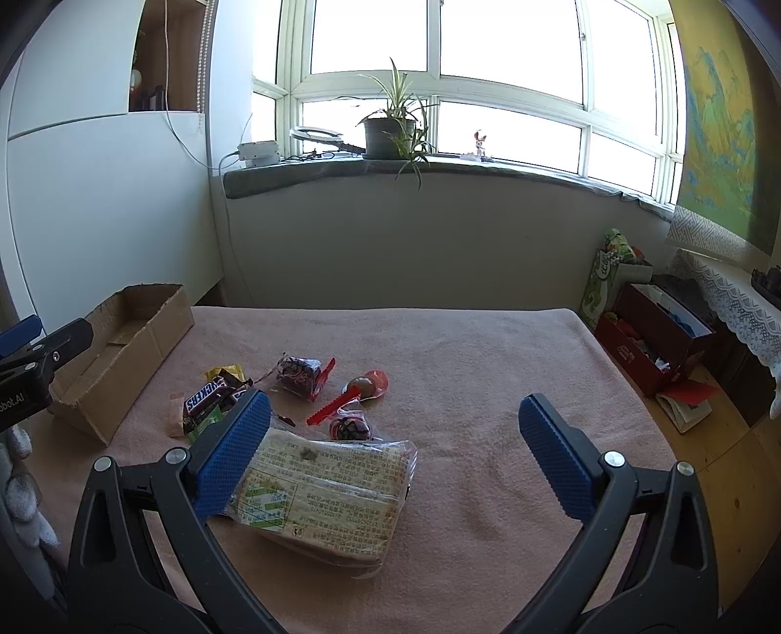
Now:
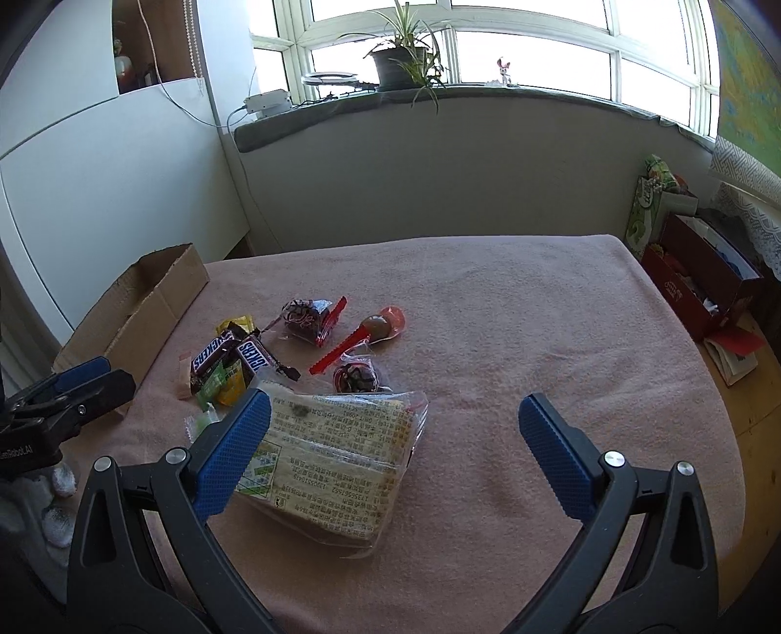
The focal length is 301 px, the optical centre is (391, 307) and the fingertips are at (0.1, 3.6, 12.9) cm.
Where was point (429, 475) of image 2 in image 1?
[417, 510]
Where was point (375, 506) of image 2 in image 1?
[383, 531]
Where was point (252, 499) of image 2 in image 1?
[265, 531]
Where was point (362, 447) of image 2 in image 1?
[369, 483]
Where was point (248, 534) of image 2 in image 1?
[260, 566]
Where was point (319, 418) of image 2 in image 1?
[331, 460]
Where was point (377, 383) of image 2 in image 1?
[371, 435]
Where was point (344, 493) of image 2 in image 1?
[357, 521]
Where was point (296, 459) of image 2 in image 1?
[312, 494]
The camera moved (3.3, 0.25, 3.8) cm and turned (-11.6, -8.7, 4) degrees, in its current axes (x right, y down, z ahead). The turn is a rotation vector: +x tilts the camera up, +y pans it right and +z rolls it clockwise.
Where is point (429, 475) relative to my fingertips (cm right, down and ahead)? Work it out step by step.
Same point in image 1: (417, 510)
Lens distortion: too large to triangulate
Depth ~ 16.1 cm
Right of the camera ~ 2.3 cm
Down from the camera ~ 10.2 cm
From the fingertips = (right, down, depth) - fingertips = (2.3, 10.2, 16.1) - (0.1, 3.6, 12.9) = (2.2, 6.6, 3.2) cm
Between the fingers? no
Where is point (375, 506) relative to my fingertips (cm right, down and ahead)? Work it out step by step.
Same point in image 1: (383, 531)
Lens distortion: noticeable, but triangulation still works here
With the camera's turn undone = (383, 531) rotated by (11.6, 8.7, -4) degrees = (439, 448)
Shift in x = 439 - 375 = 64 px
Pixels from centre = 439 - 391 = 48 px
Depth = (focal length * move right - pixels from centre * move ahead) / shift = (301 * 3.3 - 48 * 3.8) / 64 = (993.3 - 182.4) / 64 = 810.9 / 64 = 12.7 cm
Right of the camera ~ -0.8 cm
Down from the camera ~ 10.1 cm
From the fingertips = (right, down, depth) - fingertips = (-0.8, 10.1, 12.7) - (0.1, 3.6, 12.9) = (-0.9, 6.5, -0.2) cm
Between the fingers? no
